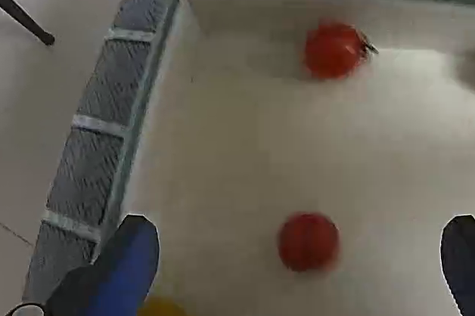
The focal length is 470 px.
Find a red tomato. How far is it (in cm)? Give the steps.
Pixel: (308, 242)
Edges: (277, 243), (339, 243)
Size in pixels = 339 - 277 = 62 px
Actual size: about 2.0 cm
Depth = focal length * actual size / size in pixels = 470 * 2.0 / 62 = 15.2 cm
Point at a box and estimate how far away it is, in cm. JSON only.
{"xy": [174, 66], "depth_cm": 16.9}
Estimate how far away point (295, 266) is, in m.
0.143
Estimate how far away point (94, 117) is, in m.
0.187
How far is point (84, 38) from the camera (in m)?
0.903
